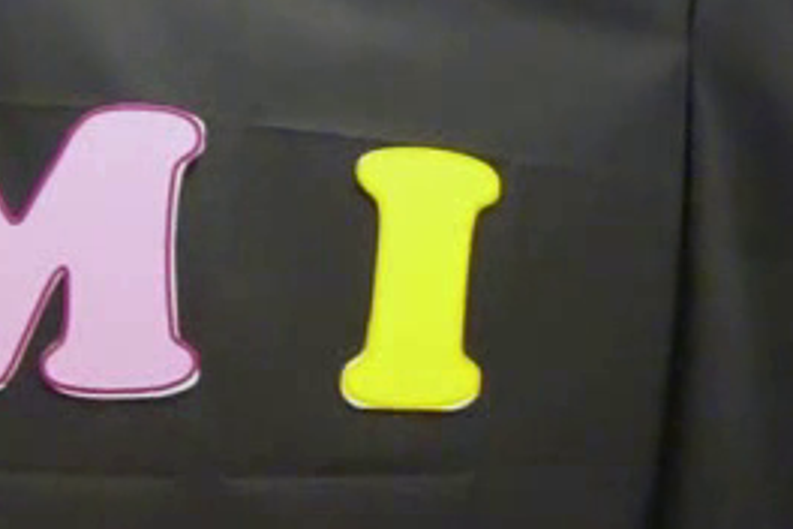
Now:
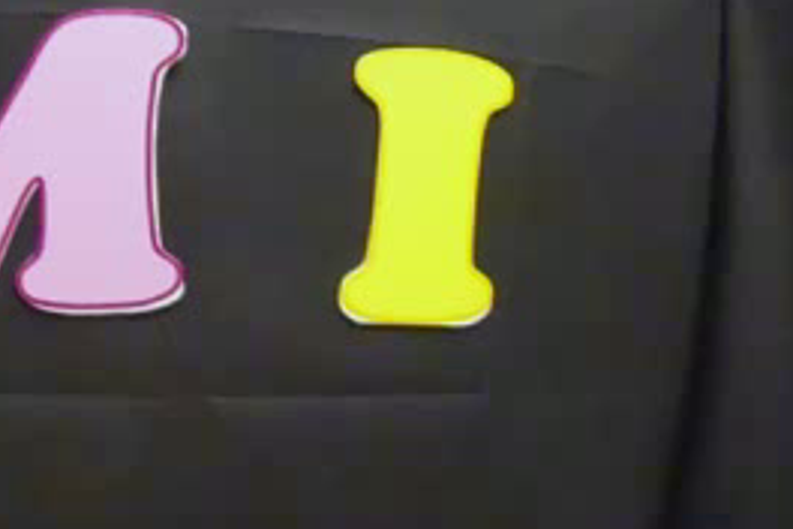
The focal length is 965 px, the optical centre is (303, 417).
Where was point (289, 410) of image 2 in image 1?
[295, 489]
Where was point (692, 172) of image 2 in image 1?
[661, 259]
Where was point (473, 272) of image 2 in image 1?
[463, 359]
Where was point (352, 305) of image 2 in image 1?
[353, 390]
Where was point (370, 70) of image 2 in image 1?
[371, 168]
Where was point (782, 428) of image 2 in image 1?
[749, 495]
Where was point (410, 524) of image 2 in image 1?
out of view
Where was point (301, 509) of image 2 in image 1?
out of view
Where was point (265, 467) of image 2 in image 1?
out of view
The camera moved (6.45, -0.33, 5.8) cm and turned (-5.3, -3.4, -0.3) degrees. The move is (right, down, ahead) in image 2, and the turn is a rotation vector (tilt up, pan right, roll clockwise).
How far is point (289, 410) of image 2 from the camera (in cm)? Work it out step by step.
In image 1: (295, 489)
Lens distortion: too large to triangulate
Estimated depth ≈ 94.4 cm
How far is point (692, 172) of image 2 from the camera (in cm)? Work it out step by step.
In image 1: (661, 259)
Lens distortion: too large to triangulate
Estimated depth ≈ 102.3 cm
